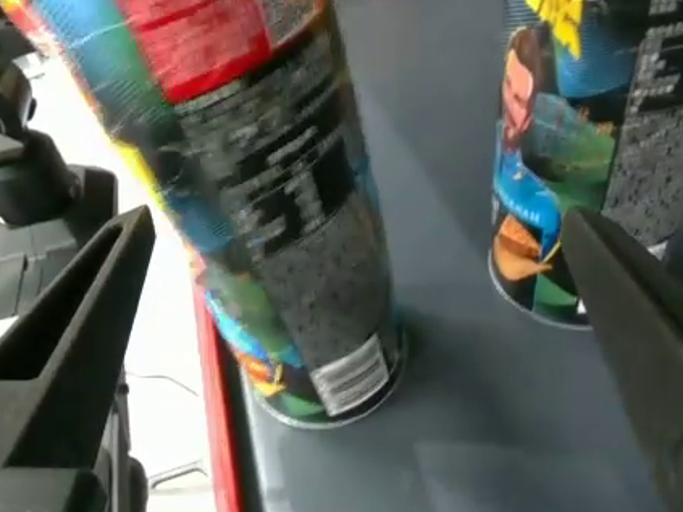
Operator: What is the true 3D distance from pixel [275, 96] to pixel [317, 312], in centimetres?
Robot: 6.7 cm
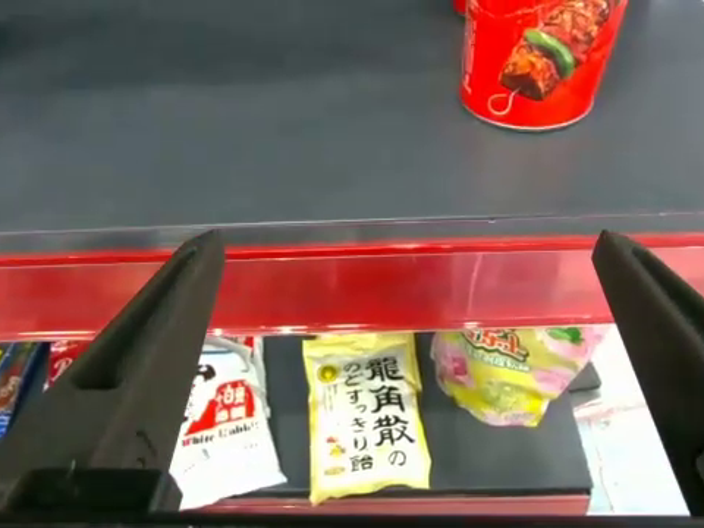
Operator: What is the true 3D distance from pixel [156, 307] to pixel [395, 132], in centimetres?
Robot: 16.4 cm
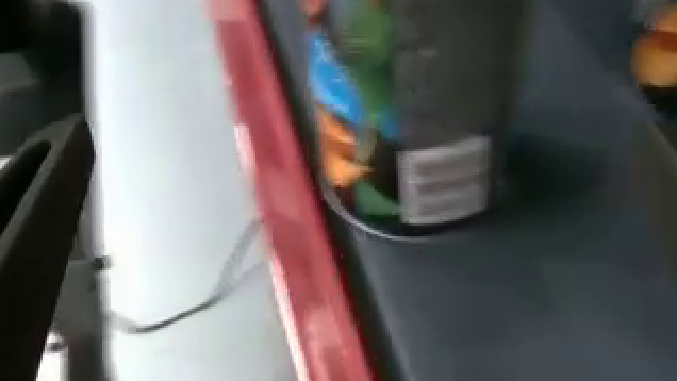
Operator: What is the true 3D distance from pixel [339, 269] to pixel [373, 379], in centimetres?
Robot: 4.2 cm
